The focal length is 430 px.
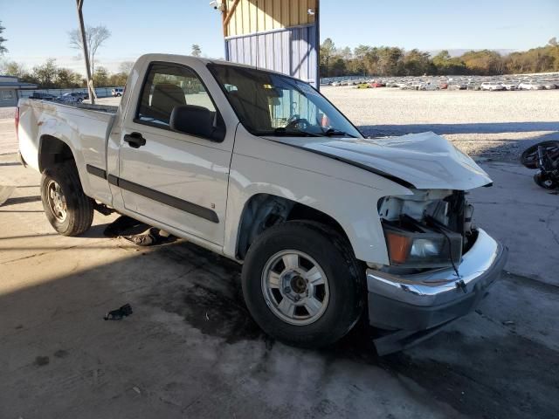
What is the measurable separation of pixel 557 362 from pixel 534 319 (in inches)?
23.6

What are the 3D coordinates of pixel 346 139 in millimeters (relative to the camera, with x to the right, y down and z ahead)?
(538, -566, 3469)

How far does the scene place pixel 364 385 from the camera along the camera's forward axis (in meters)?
2.60

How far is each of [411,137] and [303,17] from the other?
22.5 feet

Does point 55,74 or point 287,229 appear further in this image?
point 55,74

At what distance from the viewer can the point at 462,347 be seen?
3.04 metres

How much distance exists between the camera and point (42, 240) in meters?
4.80

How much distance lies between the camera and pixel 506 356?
295cm

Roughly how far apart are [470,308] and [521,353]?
2.42 feet

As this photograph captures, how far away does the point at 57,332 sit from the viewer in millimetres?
2998

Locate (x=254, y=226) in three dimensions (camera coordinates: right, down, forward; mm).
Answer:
(-185, 126, 3195)

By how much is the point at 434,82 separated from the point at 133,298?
6963cm

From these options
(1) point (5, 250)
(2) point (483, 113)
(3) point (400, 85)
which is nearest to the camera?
(1) point (5, 250)

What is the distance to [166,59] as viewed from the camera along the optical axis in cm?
369

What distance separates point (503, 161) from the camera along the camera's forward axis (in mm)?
9953

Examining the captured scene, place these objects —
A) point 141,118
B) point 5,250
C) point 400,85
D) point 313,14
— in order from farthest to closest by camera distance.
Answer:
point 400,85 → point 313,14 → point 5,250 → point 141,118

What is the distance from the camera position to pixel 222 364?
2723 millimetres

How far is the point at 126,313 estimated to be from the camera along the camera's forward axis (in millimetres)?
3264

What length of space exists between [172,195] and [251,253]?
0.92 metres

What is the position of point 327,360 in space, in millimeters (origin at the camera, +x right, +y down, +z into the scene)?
(319, 990, 2832)

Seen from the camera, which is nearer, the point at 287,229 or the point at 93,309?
the point at 287,229

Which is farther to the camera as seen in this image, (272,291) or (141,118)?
(141,118)

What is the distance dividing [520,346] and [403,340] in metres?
1.10
